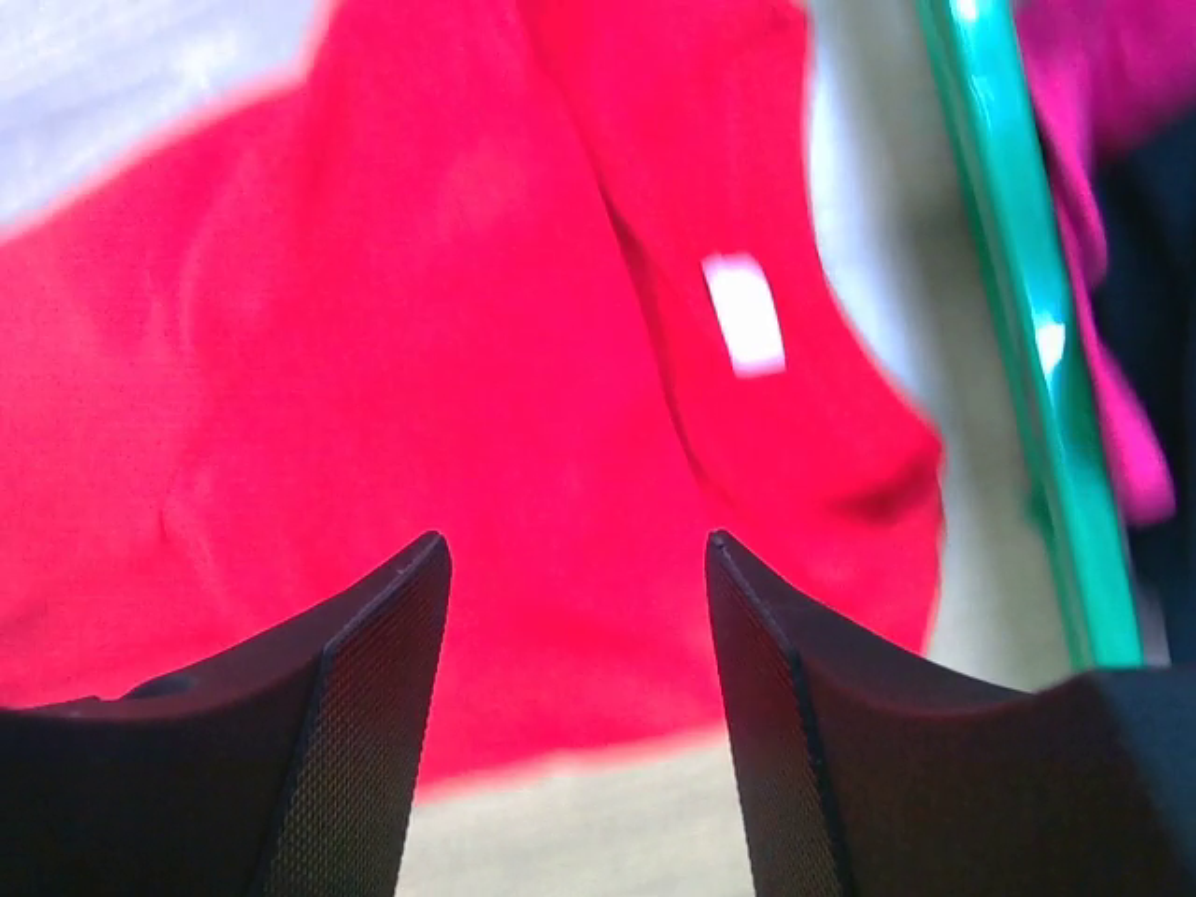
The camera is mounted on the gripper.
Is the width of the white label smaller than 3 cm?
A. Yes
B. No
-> A
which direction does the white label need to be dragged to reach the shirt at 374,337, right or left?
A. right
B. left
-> B
